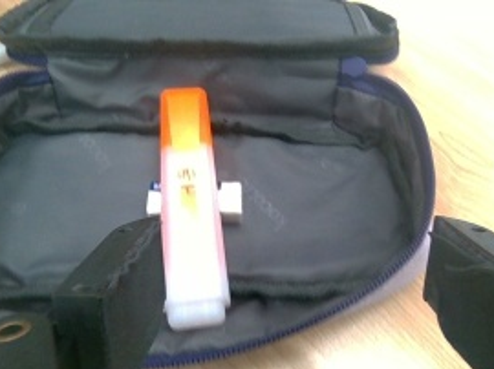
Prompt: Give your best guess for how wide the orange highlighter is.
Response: approx. 2.3 centimeters

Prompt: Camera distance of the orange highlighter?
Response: approx. 15.6 centimeters

